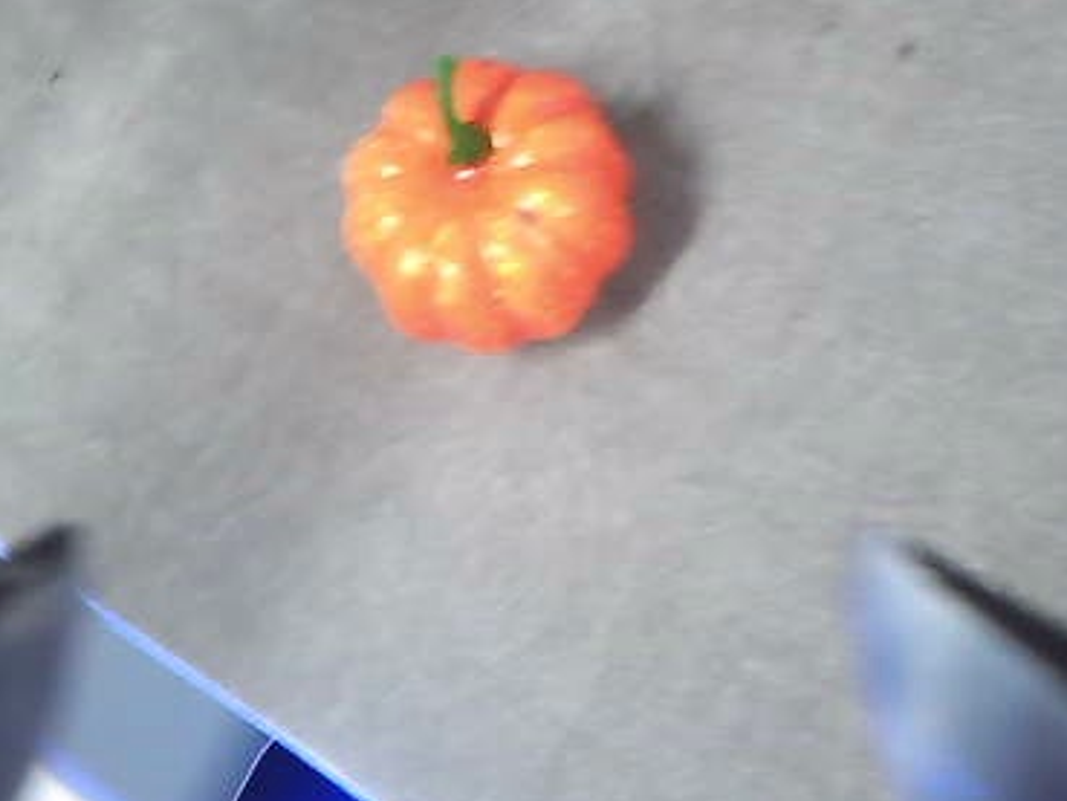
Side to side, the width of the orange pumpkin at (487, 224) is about 8 cm.
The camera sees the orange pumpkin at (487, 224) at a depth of 34 cm.
